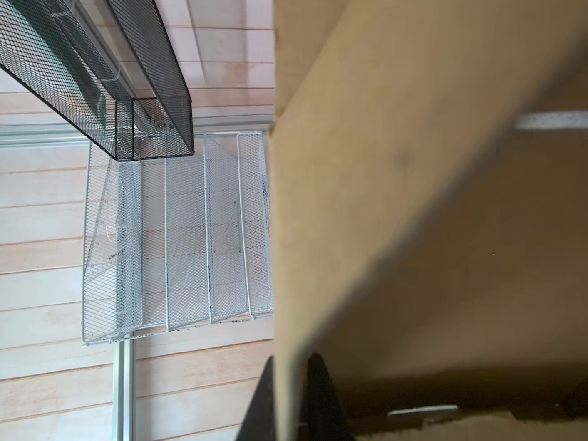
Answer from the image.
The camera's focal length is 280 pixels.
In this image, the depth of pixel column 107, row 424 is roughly 542 millimeters.
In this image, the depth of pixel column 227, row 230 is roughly 603 millimeters.
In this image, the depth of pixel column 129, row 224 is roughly 559 millimeters.
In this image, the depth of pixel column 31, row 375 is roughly 538 millimeters.
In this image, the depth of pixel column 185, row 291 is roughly 570 millimeters.
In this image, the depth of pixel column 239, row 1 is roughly 381 millimeters.
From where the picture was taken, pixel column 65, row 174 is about 604 millimeters away.
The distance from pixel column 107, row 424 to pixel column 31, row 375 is 169 millimeters.
